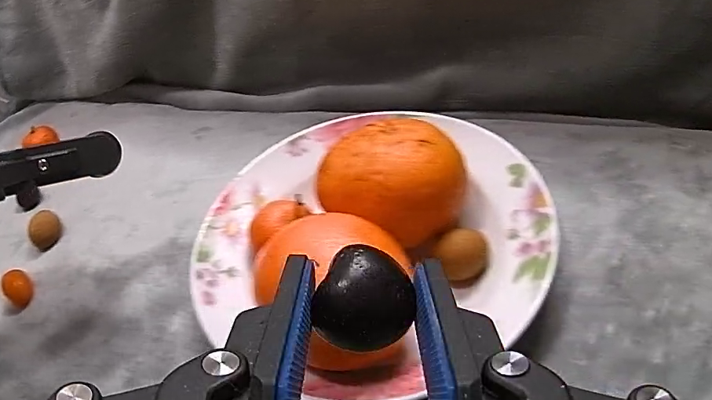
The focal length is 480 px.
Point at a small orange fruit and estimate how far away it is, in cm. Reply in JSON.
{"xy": [274, 211], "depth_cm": 24.1}
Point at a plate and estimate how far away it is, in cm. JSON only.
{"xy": [509, 204], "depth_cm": 23.4}
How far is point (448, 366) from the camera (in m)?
0.078
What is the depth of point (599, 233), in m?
0.231
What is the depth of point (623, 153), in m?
0.269
